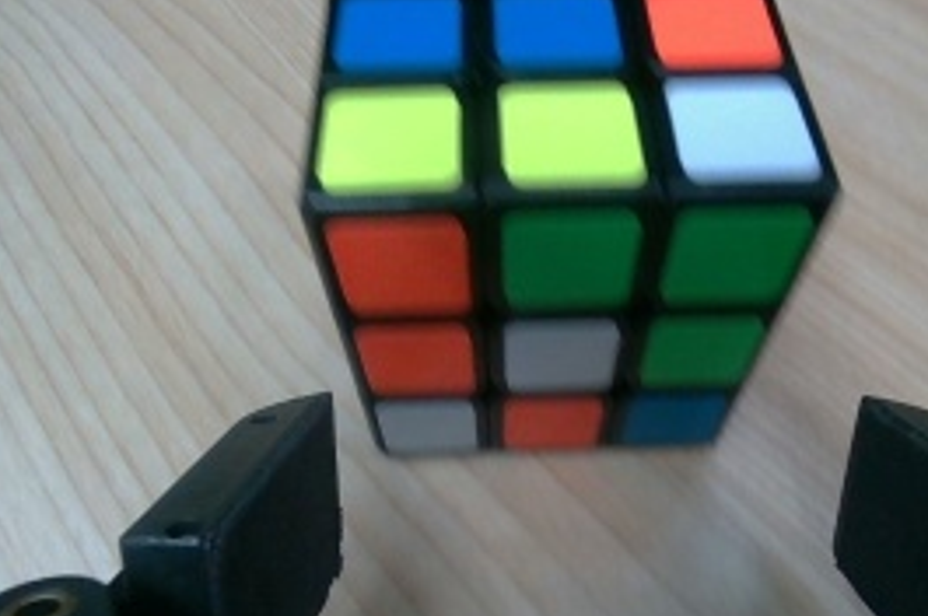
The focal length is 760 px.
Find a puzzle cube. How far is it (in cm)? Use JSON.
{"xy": [569, 211], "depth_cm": 7.8}
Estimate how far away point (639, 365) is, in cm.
10.2
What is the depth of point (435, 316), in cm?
9.2
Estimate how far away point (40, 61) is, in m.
0.176
